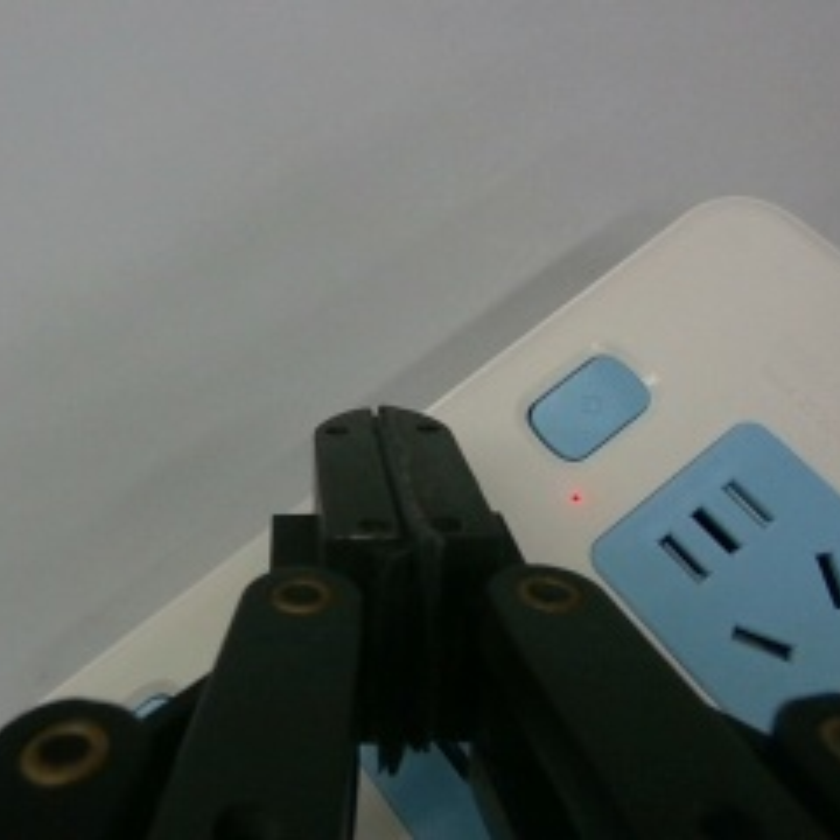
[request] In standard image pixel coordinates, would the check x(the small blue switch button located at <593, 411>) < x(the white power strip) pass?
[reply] yes
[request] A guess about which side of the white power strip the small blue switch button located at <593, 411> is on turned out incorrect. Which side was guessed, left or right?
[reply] right
